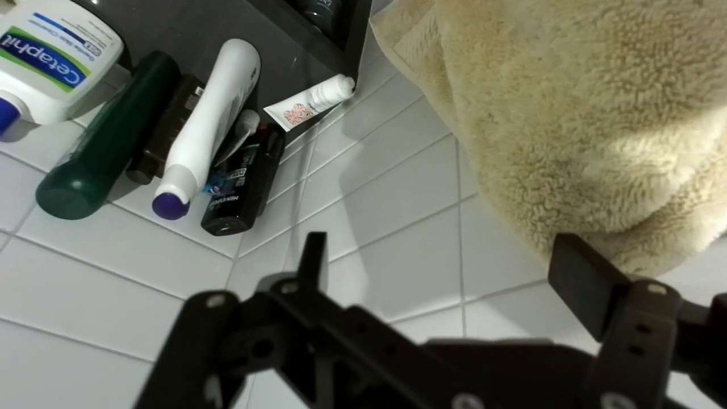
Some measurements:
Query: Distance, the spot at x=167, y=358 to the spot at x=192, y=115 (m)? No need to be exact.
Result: 0.35 m
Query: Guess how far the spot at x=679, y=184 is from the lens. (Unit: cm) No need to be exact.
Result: 13 cm
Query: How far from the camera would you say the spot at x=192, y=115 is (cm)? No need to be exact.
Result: 40 cm
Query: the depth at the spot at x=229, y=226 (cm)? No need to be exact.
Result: 50 cm
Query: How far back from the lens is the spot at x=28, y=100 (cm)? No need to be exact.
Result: 43 cm
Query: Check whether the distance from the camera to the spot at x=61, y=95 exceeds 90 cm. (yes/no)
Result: No
